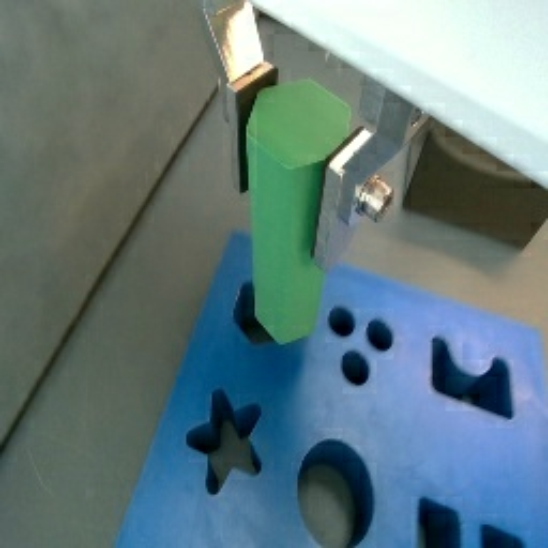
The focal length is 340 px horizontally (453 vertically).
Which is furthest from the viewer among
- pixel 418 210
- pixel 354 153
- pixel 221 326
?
pixel 418 210

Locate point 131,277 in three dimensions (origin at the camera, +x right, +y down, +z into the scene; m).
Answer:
(-0.127, 0.001, 0.313)

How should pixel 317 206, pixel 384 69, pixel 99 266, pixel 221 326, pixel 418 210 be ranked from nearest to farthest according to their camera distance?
pixel 384 69 → pixel 317 206 → pixel 221 326 → pixel 99 266 → pixel 418 210

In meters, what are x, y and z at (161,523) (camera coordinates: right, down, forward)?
(-0.058, 0.102, 0.182)

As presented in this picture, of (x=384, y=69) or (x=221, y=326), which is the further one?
(x=221, y=326)

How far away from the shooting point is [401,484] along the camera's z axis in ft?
0.624

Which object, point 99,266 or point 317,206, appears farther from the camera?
point 99,266

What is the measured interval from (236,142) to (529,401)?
0.719 ft

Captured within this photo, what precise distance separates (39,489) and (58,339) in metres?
0.085

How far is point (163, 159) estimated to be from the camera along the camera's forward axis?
37.2 centimetres

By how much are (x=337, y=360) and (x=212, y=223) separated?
0.578 ft

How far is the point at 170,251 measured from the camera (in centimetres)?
32.6

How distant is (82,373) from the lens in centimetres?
27.2

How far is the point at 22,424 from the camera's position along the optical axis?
25.4cm

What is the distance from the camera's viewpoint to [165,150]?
1.228ft

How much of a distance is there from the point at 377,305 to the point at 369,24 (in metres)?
0.187

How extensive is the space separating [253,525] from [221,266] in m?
0.135

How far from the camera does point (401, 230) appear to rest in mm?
339

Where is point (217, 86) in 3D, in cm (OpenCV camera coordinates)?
(-6.7, -19.1, 44.8)

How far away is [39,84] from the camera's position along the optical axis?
267 millimetres

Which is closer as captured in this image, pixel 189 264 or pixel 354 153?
pixel 354 153

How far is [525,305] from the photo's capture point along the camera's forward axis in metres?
0.301

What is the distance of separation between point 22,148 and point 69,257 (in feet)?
0.233
